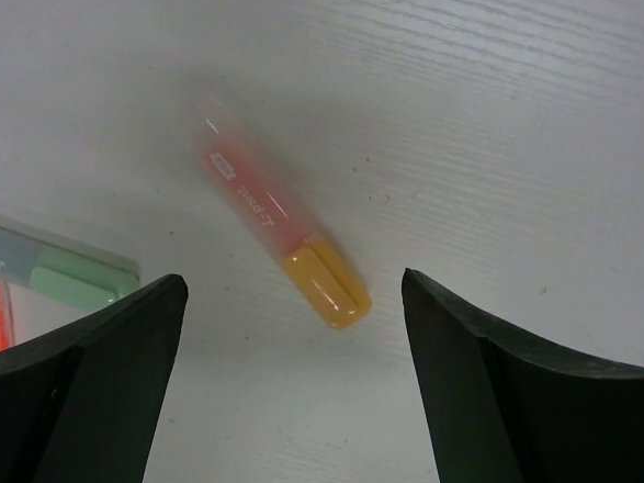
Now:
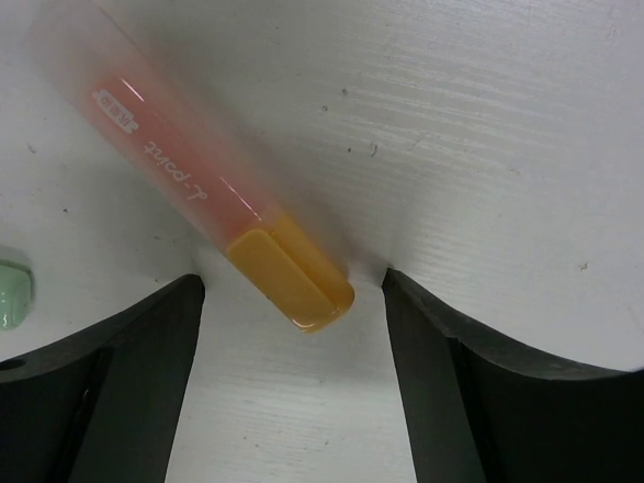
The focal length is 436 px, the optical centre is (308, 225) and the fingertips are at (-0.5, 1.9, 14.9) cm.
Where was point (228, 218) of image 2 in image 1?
[286, 239]
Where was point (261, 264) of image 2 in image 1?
[306, 273]
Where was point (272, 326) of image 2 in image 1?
[308, 326]
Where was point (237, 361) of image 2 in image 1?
[279, 358]
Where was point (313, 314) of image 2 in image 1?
[342, 315]
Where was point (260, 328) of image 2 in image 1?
[298, 328]
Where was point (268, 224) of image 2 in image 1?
[313, 245]
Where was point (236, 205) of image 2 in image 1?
[292, 231]
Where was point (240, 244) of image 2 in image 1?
[293, 258]
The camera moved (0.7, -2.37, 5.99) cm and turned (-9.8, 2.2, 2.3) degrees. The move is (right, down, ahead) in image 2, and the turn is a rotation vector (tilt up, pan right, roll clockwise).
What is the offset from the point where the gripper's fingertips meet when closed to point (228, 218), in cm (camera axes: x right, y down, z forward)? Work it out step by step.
In image 1: (286, 239)
Lens distortion: small
With the camera's turn undone = (286, 239) rotated by (9.8, -2.2, -2.3) degrees = (268, 165)
Disparity in y = 165 - 218 = -53 px
Pixels from centre = 165 - 225 = -60 px
Depth = (focal length * move down - pixels from centre * move ahead) / disparity = (436 * (-2.37) - (-60) * 5.99) / (-53) = (-1033.32 - (-359.4)) / (-53) = -673.92 / (-53) = 12.7 cm
Right of the camera = (x - centre x) * depth / focal length = (228 - 308) * 12.7 / 436 = -2.3 cm
Down from the camera = (y - centre y) * depth / focal length = (218 - 225) * 12.7 / 436 = -0.2 cm
Offset = (right, down, depth) - fingertips = (-2.3, -0.2, 12.7) - (-0.5, 1.9, 14.9) = (-1.8, -2.1, -2.2) cm
Between the fingers? no
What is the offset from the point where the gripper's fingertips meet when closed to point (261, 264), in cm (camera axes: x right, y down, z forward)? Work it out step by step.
In image 1: (306, 273)
Lens distortion: small
With the camera's turn undone = (306, 273) rotated by (9.8, -2.2, -2.3) degrees = (290, 199)
Disparity in y = 199 - 264 = -65 px
Pixels from centre = 199 - 225 = -26 px
Depth = (focal length * move down - pixels from centre * move ahead) / disparity = (436 * (-2.37) - (-26) * 5.99) / (-65) = (-1033.32 - (-155.74)) / (-65) = -877.58 / (-65) = 13.5 cm
Right of the camera = (x - centre x) * depth / focal length = (261 - 308) * 13.5 / 436 = -1.5 cm
Down from the camera = (y - centre y) * depth / focal length = (264 - 225) * 13.5 / 436 = 1.2 cm
Offset = (right, down, depth) - fingertips = (-1.5, 1.2, 13.5) - (-0.5, 1.9, 14.9) = (-1.0, -0.7, -1.4) cm
Between the fingers? maybe
